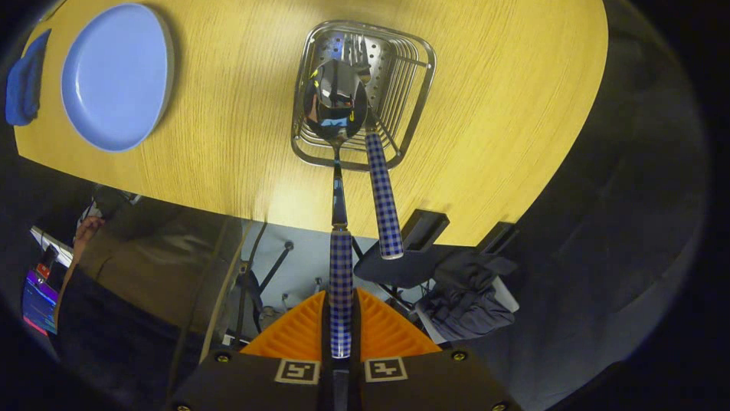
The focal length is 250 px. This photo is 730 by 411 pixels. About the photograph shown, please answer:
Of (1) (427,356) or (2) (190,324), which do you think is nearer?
(1) (427,356)

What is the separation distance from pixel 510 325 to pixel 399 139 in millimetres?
921

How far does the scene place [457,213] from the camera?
0.360 m

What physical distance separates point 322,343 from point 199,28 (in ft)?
0.976

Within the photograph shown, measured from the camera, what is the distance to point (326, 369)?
69 millimetres

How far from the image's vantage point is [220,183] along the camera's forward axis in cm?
26.9

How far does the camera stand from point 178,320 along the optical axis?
26.0 centimetres

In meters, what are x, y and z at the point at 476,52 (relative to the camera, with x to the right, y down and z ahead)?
(0.122, -0.180, 0.198)

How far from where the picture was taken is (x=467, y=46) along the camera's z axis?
0.193 m

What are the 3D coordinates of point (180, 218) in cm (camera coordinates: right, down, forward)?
(-36.3, 3.6, 40.1)

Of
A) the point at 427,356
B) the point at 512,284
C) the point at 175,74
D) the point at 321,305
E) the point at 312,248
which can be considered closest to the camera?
the point at 427,356

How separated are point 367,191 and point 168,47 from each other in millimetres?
291

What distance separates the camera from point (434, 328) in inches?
33.57

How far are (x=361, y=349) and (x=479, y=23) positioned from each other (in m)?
0.316

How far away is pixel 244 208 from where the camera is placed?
30.1 cm

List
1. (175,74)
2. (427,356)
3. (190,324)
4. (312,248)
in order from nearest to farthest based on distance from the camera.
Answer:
(427,356) < (175,74) < (190,324) < (312,248)

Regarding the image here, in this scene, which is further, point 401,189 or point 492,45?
point 401,189

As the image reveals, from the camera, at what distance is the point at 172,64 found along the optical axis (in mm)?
140

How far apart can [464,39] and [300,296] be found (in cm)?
177.5

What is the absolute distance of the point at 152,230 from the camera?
1.153ft

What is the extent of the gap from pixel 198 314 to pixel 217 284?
8.7cm

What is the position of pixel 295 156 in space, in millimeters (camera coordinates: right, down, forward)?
(-76, -61, 262)

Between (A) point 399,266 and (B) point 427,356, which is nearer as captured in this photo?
(B) point 427,356
